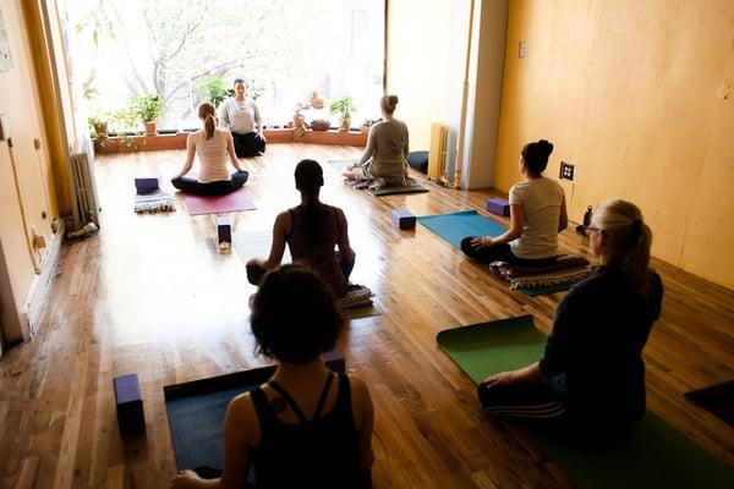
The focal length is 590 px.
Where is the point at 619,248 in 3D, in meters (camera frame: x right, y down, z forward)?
(0.83, 0.01, 1.94)

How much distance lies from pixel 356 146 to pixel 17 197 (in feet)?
17.1

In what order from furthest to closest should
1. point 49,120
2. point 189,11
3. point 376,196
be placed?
point 189,11 → point 376,196 → point 49,120

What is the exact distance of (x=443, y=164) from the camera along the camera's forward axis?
6180mm

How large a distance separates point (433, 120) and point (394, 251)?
3.12 meters

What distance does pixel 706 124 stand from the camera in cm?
370

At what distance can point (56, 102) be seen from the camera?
4.41m

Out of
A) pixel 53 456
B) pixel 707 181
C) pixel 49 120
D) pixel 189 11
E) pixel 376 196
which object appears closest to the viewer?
pixel 53 456

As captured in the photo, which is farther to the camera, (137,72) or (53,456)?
(137,72)

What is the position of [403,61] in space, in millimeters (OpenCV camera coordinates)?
(471, -2388, 7691)

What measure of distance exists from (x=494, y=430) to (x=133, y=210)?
385cm

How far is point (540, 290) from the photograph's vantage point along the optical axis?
362 cm

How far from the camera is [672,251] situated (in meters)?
4.07

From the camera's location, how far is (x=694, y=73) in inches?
147

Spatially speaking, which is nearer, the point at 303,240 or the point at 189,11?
the point at 303,240

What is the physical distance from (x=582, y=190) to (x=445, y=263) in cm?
155

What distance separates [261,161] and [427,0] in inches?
107

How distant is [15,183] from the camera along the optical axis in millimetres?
3266

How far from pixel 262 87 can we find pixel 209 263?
4990 millimetres

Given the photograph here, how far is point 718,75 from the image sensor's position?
11.8ft

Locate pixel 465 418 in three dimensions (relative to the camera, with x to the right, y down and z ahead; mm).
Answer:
(402, 712, 2406)

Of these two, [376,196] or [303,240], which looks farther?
[376,196]

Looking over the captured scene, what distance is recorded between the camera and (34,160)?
3900mm
